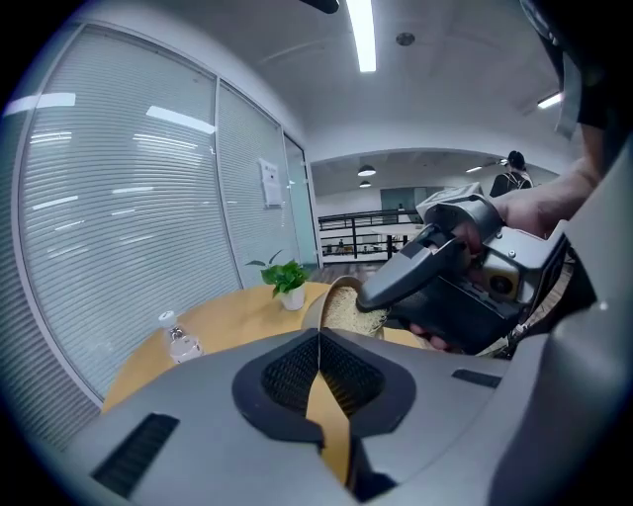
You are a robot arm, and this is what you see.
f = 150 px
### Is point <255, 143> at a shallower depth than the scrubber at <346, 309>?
no

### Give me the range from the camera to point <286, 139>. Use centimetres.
199 cm

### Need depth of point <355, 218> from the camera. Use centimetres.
287 cm

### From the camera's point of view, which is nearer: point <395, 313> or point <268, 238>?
point <395, 313>

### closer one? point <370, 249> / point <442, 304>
point <442, 304>

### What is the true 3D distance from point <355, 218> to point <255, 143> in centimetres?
218 cm

